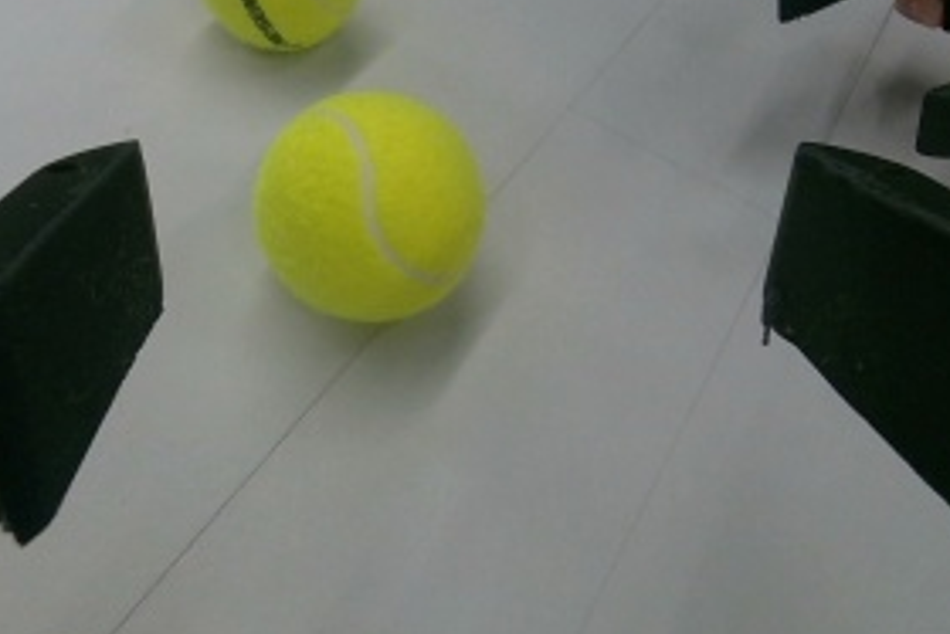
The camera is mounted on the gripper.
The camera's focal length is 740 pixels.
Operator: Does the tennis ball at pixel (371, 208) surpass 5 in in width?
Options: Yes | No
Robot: No
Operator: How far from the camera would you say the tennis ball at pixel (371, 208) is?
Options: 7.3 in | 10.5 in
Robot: 7.3 in
